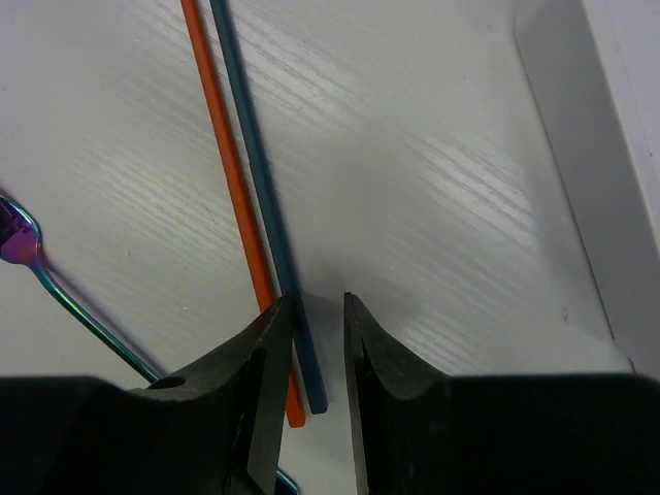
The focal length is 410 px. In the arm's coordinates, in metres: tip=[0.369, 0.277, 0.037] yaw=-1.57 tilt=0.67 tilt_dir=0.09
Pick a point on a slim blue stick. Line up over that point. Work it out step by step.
Slim blue stick: at (283, 260)
Going straight down, the gripper lands at: (319, 296)
Offset right in the picture ≈ -0.013 m
Offset up in the picture ≈ 0.015 m
Picture right, in the arm's axes = (cos(yaw), sin(yaw)) = (cos(-1.57), sin(-1.57)) = (0.001, -1.000)
Picture up, in the arm's axes = (-sin(yaw), cos(yaw)) = (1.000, 0.001)
Move = offset right × picture right + offset up × picture up = -0.013 × (0.001, -1.000) + 0.015 × (1.000, 0.001) = (0.015, 0.013) m
New position = tip + move = (0.369, 0.277) + (0.015, 0.013) = (0.384, 0.290) m
Distance to move = √(0.015² + 0.013²) = 0.01985 m
Lined up before the move (within 0.02 m)? 0.01985 < 0.02, so yes
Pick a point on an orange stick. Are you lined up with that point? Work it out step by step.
Orange stick: at (258, 265)
Going straight down, the gripper lands at: (319, 296)
Offset right in the picture ≈ -0.023 m
Offset up in the picture ≈ 0.013 m
Picture right, in the arm's axes = (cos(yaw), sin(yaw)) = (cos(-1.57), sin(-1.57)) = (0.001, -1.000)
Picture up, in the arm's axes = (-sin(yaw), cos(yaw)) = (1.000, 0.001)
Move = offset right × picture right + offset up × picture up = -0.023 × (0.001, -1.000) + 0.013 × (1.000, 0.001) = (0.013, 0.023) m
New position = tip + move = (0.369, 0.277) + (0.013, 0.023) = (0.382, 0.300) m
Distance to move = √(0.013² + 0.023²) = 0.026 m
Lined up (within 0.02 m)? 0.026 ≥ 0.02, so no
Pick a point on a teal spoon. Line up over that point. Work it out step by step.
Teal spoon: at (19, 227)
Going straight down, the gripper lands at: (319, 296)
Offset right in the picture ≈ -0.115 m
Offset up in the picture ≈ 0.028 m
Picture right, in the arm's axes = (cos(yaw), sin(yaw)) = (cos(-1.57), sin(-1.57)) = (0.001, -1.000)
Picture up, in the arm's axes = (-sin(yaw), cos(yaw)) = (1.000, 0.001)
Move = offset right × picture right + offset up × picture up = -0.115 × (0.001, -1.000) + 0.028 × (1.000, 0.001) = (0.028, 0.115) m
New position = tip + move = (0.369, 0.277) + (0.028, 0.115) = (0.397, 0.392) m
Distance to move = √(0.028² + 0.115²) = 0.118 m
Lined up before the move (within 0.02 m)? 0.118 ≥ 0.02, so no
